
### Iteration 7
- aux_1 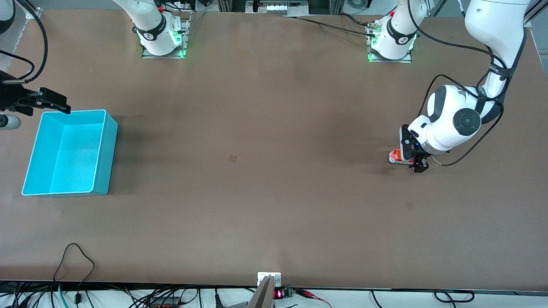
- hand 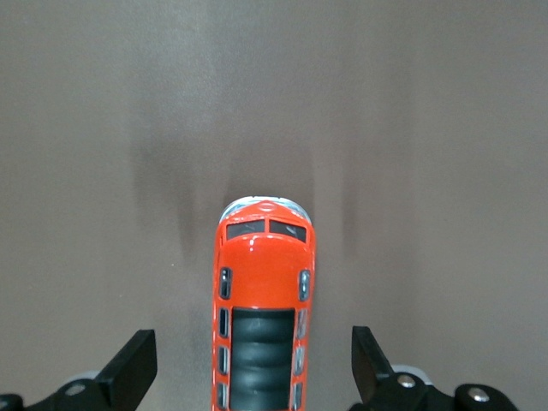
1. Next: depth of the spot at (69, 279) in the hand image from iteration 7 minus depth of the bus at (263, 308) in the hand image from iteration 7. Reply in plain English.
2.0 inches behind.
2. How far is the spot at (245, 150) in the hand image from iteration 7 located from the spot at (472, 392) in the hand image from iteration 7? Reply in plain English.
Approximately 5.9 inches.

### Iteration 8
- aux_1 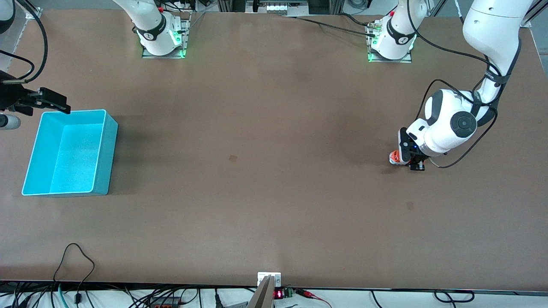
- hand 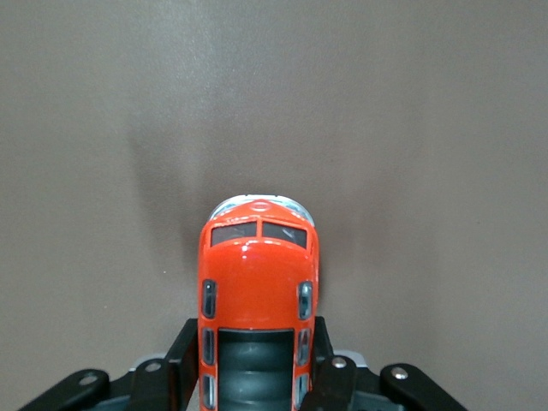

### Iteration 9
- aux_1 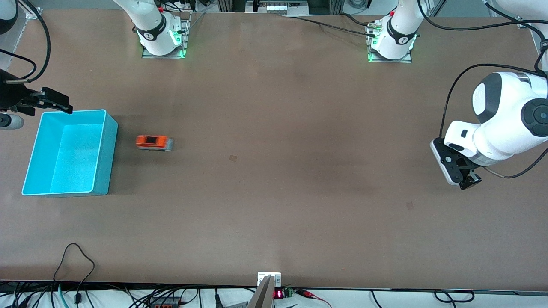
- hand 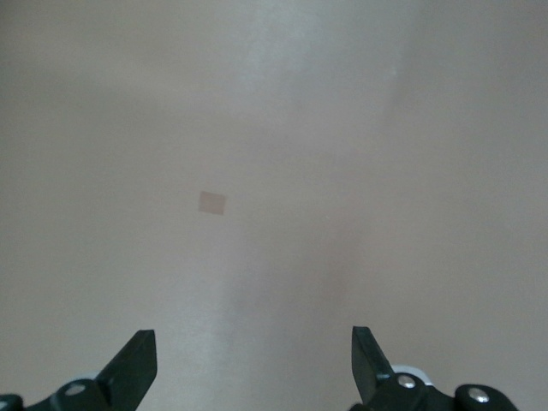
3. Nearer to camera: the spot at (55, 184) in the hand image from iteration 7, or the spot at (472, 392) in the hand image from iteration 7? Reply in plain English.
The spot at (472, 392) in the hand image from iteration 7 is closer to the camera.
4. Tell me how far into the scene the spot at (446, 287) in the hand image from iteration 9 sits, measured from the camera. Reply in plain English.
15.5 inches from the camera.
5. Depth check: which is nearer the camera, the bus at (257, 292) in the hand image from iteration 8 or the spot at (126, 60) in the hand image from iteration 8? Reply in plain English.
The bus at (257, 292) in the hand image from iteration 8, by the look of it.
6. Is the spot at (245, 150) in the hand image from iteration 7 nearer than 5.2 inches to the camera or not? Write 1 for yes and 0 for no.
0
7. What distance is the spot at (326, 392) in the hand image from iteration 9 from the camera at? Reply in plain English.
Estimated at 16.5 inches.
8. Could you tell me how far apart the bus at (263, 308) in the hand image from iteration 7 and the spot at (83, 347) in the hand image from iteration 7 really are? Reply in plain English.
Roughly 5.2 inches.
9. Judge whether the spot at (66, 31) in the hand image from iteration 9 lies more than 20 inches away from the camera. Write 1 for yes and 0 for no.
0
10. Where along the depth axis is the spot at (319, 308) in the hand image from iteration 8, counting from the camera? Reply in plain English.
It's 7.0 inches away.
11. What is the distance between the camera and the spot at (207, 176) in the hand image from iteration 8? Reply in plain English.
I'd say 6.6 inches.
